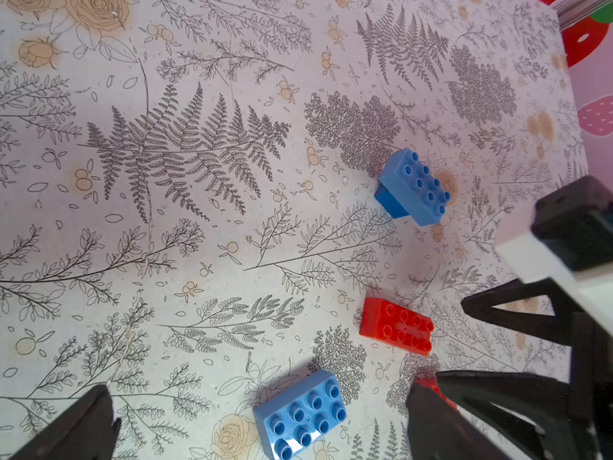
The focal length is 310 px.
In image terms, the vertical direction the top blue brick @ x=411, y=192 must move to reach the long blue lego brick @ x=305, y=410 is down.
The side of the image the long blue lego brick @ x=305, y=410 must move toward to reach the top blue brick @ x=411, y=192 is the right.
